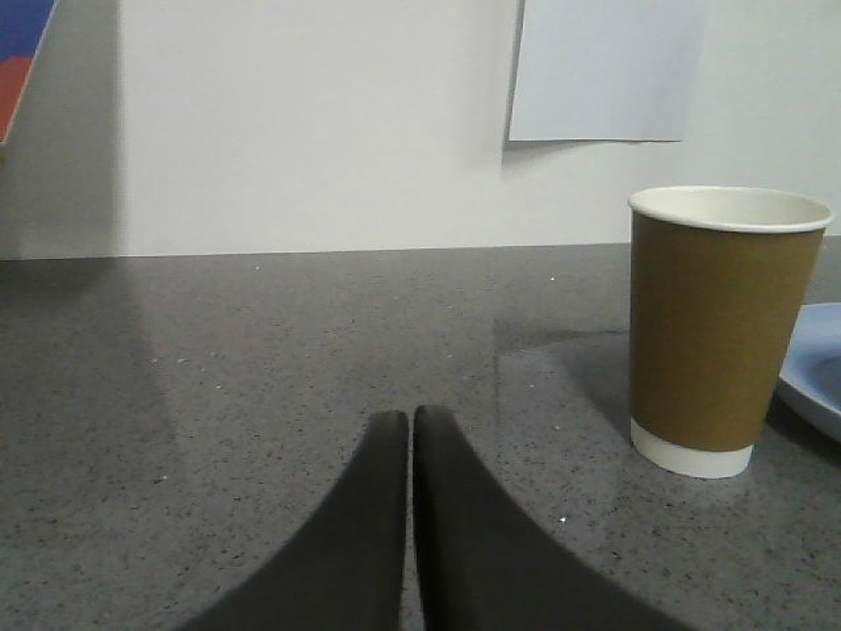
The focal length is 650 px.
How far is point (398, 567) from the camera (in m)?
0.069
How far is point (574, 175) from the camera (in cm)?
70.5
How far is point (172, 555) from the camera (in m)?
0.268
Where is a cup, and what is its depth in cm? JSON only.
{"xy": [723, 255], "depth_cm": 27.5}
